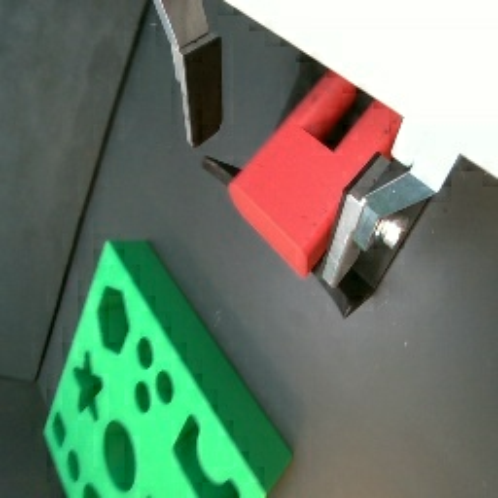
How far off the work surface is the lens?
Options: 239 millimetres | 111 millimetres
239 millimetres
